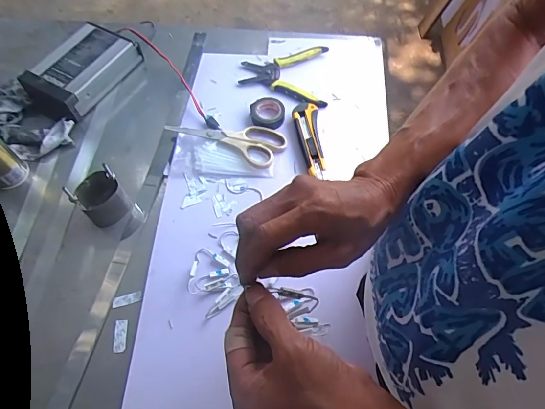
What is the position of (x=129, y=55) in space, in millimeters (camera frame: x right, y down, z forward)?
(-260, -272, 709)

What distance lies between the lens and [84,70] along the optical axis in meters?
0.671

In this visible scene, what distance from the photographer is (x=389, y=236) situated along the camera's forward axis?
321mm

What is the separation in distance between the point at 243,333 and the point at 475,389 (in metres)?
0.157

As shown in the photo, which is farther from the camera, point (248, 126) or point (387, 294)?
point (248, 126)

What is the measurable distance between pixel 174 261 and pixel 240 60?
1.344ft

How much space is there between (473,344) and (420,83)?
1.740 metres

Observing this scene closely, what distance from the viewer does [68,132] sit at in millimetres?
645

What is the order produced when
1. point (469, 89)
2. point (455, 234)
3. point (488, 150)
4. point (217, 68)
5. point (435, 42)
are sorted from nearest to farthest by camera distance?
point (488, 150)
point (455, 234)
point (469, 89)
point (217, 68)
point (435, 42)

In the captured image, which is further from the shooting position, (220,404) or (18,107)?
(18,107)

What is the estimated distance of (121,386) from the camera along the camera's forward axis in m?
0.463

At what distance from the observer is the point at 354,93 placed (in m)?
0.682

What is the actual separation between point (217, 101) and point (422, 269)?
1.635ft

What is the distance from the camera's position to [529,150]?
0.209m

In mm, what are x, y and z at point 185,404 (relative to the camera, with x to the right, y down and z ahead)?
(-100, 229, 445)

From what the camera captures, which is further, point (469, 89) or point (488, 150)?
point (469, 89)

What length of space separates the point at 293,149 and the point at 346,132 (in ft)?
0.315

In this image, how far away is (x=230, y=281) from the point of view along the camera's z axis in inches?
20.01

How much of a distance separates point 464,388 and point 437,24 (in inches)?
77.91

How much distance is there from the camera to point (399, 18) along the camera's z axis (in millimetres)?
1968

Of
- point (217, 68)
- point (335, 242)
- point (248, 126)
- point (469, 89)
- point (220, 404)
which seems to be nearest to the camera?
point (335, 242)

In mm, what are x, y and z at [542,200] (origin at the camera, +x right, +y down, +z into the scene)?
(130, -2, 187)

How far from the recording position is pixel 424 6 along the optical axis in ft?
6.719
